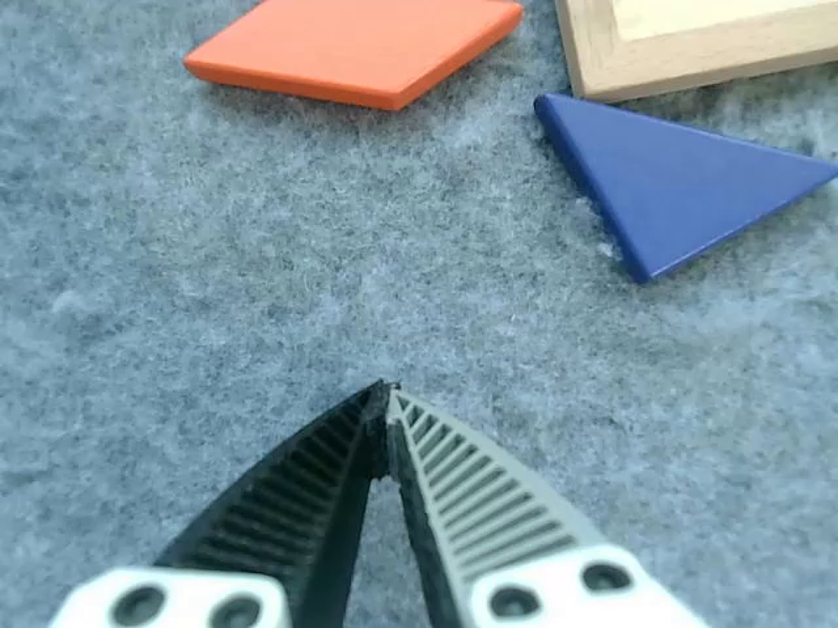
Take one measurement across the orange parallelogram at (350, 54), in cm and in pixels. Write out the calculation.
Actual size ≈ 6.3 cm
Endpoints: (187, 54), (478, 54)
Size in pixels = 478 - 187 = 291 px
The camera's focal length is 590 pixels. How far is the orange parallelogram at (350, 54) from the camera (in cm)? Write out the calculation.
Depth = focal length · actual size / size in pixels = 590 · 6.3 / 291 = 12.8 cm
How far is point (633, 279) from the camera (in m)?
0.127
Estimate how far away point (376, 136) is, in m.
0.134
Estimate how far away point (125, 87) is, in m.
0.139
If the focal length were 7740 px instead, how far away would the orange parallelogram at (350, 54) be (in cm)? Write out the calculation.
Depth = focal length · actual size / size in pixels = 7740 · 6.3 / 291 = 167.6 cm
